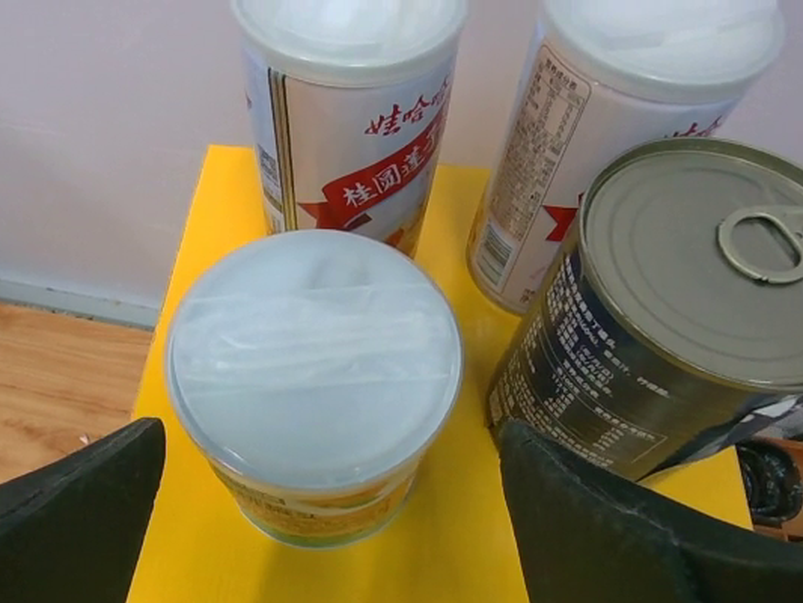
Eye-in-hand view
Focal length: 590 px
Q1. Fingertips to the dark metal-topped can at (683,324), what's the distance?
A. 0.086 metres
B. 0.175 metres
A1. A

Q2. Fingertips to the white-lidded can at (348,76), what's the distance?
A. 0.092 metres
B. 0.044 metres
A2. A

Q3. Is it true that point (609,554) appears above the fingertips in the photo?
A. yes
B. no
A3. B

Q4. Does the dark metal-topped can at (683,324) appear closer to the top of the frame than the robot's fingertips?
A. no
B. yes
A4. B

